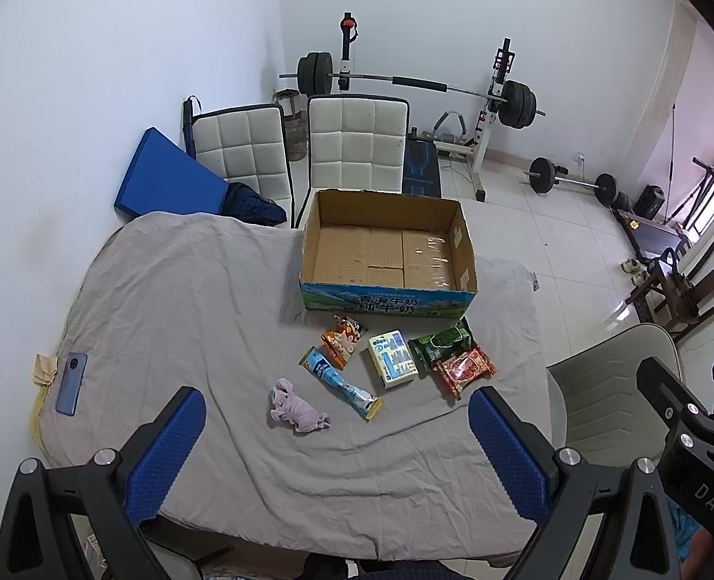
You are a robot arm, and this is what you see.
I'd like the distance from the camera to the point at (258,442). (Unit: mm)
approximately 461 mm
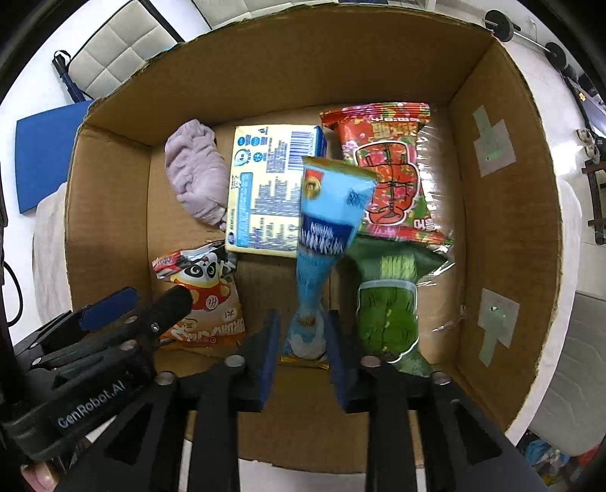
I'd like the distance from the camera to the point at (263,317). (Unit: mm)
approximately 200 mm
